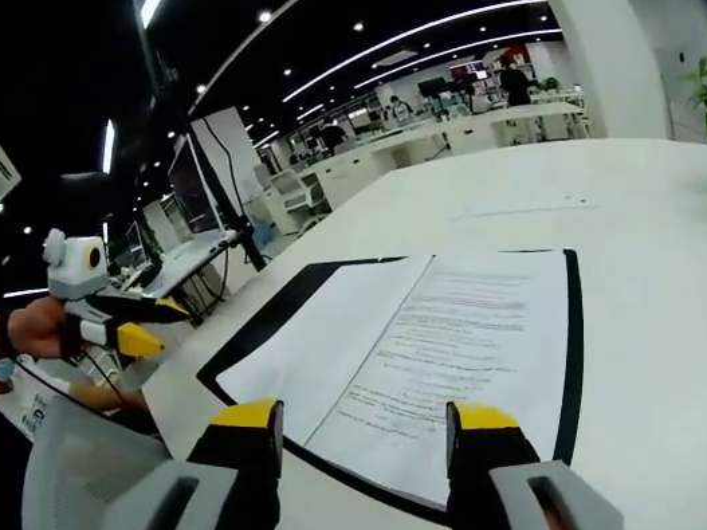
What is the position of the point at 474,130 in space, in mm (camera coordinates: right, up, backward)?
(974, 1111, -1989)

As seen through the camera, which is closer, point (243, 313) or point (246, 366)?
point (246, 366)

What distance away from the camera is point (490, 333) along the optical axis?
233mm

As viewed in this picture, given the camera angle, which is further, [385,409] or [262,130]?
[262,130]

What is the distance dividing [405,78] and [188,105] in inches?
173.96

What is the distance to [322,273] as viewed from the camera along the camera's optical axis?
0.530 metres

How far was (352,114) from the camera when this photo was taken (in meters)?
5.508

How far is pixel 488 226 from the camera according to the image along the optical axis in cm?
42.6

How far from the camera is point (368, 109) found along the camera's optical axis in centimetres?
532.5

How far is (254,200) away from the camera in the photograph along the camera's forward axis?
4.094m

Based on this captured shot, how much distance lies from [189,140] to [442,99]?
5567mm

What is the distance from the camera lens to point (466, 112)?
308.7cm

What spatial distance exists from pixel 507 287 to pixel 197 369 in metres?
0.473

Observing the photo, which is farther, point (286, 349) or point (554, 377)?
point (286, 349)

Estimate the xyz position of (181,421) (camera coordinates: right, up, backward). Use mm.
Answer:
(-242, -214, -299)

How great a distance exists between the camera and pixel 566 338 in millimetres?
187

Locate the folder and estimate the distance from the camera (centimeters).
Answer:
(573, 344), 18.2 centimeters

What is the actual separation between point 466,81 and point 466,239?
5098mm
